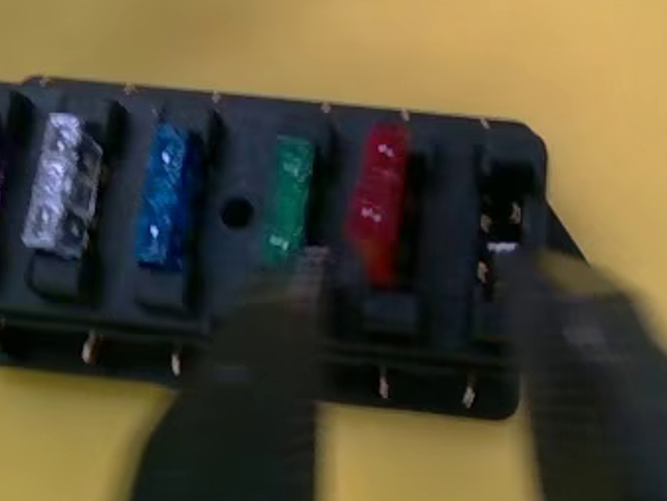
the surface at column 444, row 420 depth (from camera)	13.9 centimeters
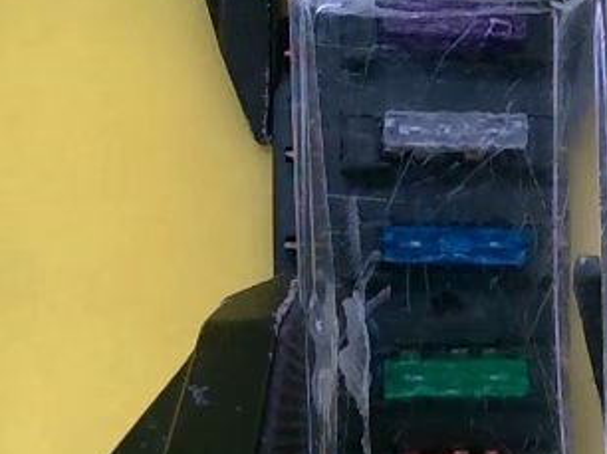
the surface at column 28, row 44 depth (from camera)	13.2 centimeters
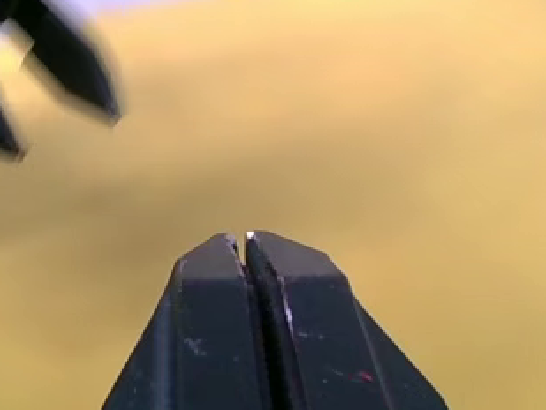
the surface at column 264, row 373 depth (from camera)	6.8 centimeters
